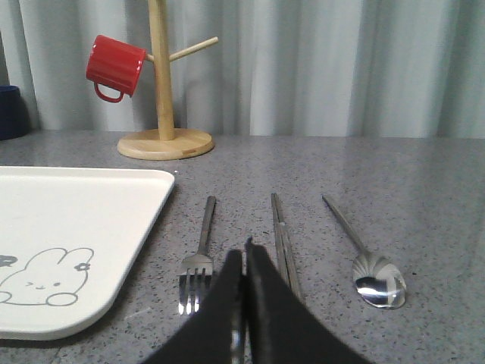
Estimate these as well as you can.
Input: Suppose a coordinate system puts the fork at (195, 273) at a lower x than the shiny spoon handle at (329, 201). Toward which image side, left or right, does x increase?
Output: Right.
Input: To make the fork at (195, 273) bump the shiny spoon handle at (329, 201) by a sideways shove, should the shove go leftward or rightward, as the camera sees it?
Output: Rightward.
